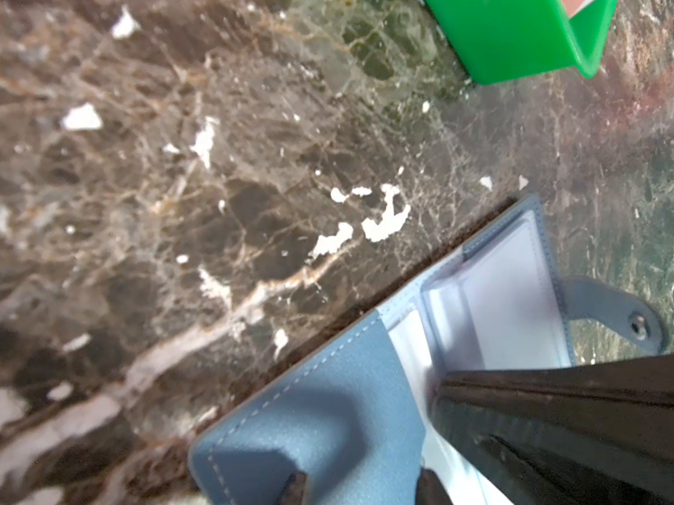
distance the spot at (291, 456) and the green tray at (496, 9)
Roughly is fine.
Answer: 13 cm
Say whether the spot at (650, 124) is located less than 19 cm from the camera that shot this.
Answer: no
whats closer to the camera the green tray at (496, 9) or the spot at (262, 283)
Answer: the spot at (262, 283)
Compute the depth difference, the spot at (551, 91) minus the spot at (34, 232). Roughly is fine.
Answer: 12 cm
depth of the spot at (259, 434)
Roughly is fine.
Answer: 9 cm
